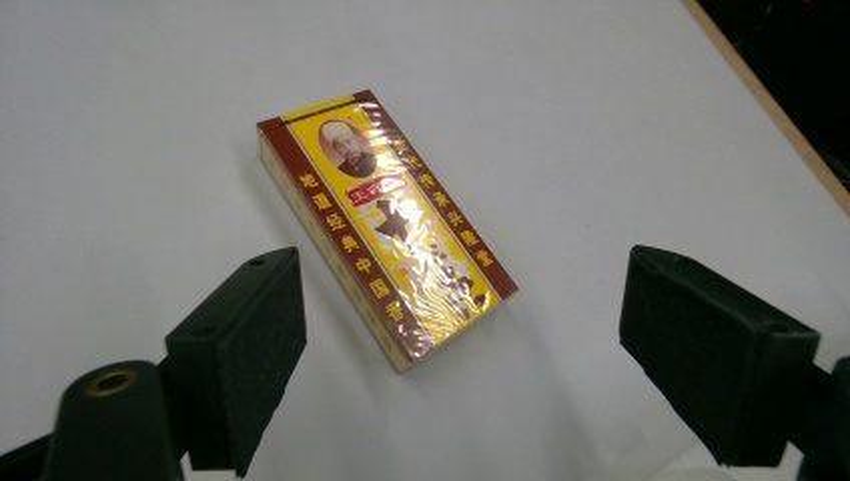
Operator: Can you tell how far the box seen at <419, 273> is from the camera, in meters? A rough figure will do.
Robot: 0.18
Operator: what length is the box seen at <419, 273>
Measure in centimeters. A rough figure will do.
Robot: 12
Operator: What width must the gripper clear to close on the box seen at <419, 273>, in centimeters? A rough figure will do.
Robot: 6
